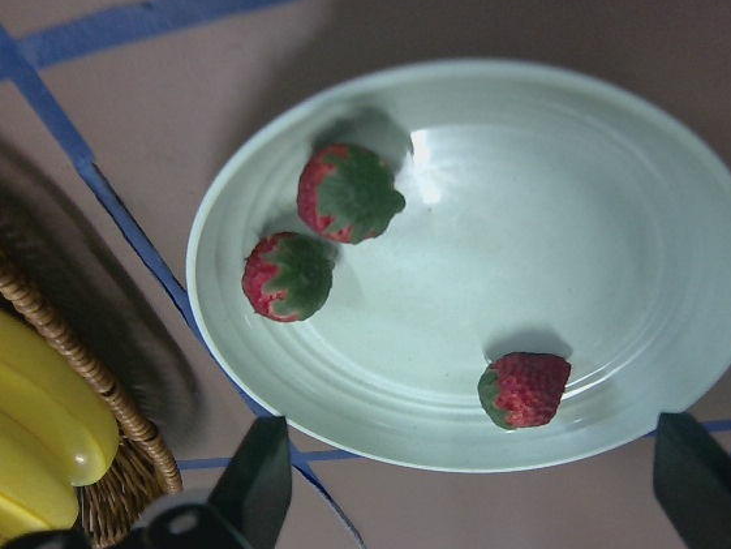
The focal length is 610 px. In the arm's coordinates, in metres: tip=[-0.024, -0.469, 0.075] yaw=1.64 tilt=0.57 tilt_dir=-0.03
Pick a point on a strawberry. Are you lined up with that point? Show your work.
Strawberry: at (348, 198)
Spot straight below the gripper: (474, 236)
Offset right in the image ≈ -0.037 m
Offset up in the image ≈ 0.033 m
Image right, in the arm's axes = (cos(yaw), sin(yaw)) = (cos(1.64), sin(1.64)) = (-0.069, 0.998)
Image up, in the arm's axes = (-sin(yaw), cos(yaw)) = (-0.998, -0.069)
Move = offset right × image right + offset up × image up = -0.037 × (-0.069, 0.998) + 0.033 × (-0.998, -0.069) = (-0.030, -0.039) m
Target = tip + move = (-0.024, -0.469) + (-0.030, -0.039) = (-0.054, -0.508) m
Distance to move = √((-0.030)² + (-0.039)²) = 0.049 m
Lined up (within 0.02 m)? 0.049 ≥ 0.02, so no
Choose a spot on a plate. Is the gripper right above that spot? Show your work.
Plate: at (571, 226)
Spot straight below the gripper: (474, 236)
Offset right in the image ≈ 0.032 m
Offset up in the image ≈ 0.006 m
Image right, in the arm's axes = (cos(yaw), sin(yaw)) = (cos(1.64), sin(1.64)) = (-0.069, 0.998)
Image up, in the arm's axes = (-sin(yaw), cos(yaw)) = (-0.998, -0.069)
Move = offset right × image right + offset up × image up = 0.032 × (-0.069, 0.998) + 0.006 × (-0.998, -0.069) = (-0.008, 0.032) m
Target = tip + move = (-0.024, -0.469) + (-0.008, 0.032) = (-0.032, -0.437) m
Distance to move = √((-0.008)² + 0.032²) = 0.033 m
Lined up (within 0.02 m)? 0.033 ≥ 0.02, so no
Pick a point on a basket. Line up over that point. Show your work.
Basket: at (143, 472)
Spot straight below the gripper: (474, 236)
Offset right in the image ≈ -0.167 m
Offset up in the image ≈ -0.149 m
Image right, in the arm's axes = (cos(yaw), sin(yaw)) = (cos(1.64), sin(1.64)) = (-0.069, 0.998)
Image up, in the arm's axes = (-sin(yaw), cos(yaw)) = (-0.998, -0.069)
Move = offset right × image right + offset up × image up = -0.167 × (-0.069, 0.998) + (-0.149) × (-0.998, -0.069) = (0.160, -0.156) m
Target = tip + move = (-0.024, -0.469) + (0.160, -0.156) = (0.136, -0.625) m
Distance to move = √(0.160² + (-0.156)²) = 0.223 m
Lined up before moving (within 0.02 m)? 0.223 ≥ 0.02, so no
